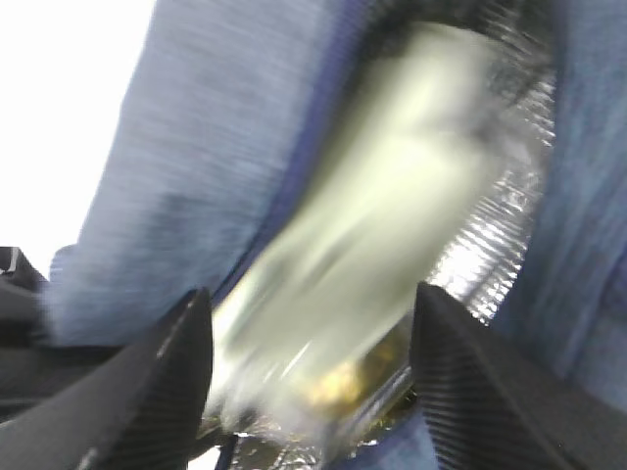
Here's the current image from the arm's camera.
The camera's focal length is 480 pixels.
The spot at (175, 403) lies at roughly 9.1 cm from the camera.
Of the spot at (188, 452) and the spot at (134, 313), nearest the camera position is the spot at (188, 452).
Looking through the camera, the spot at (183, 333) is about 9.5 cm away.
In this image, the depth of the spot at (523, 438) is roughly 6.4 cm.
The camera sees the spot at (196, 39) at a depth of 11.2 cm.
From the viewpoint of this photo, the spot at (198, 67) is 11.5 cm away.
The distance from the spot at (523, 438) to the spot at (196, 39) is 10.2 cm.
